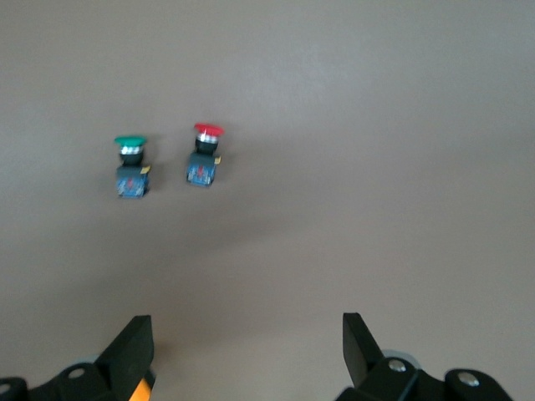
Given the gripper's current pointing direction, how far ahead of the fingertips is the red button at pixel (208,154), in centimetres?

28.3 cm

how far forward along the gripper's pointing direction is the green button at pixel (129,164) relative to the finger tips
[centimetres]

27.8 cm

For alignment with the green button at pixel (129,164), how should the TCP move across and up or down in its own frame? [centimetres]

left by 17.2 cm, up by 7.9 cm

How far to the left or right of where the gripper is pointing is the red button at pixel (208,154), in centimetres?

left by 6.8 cm

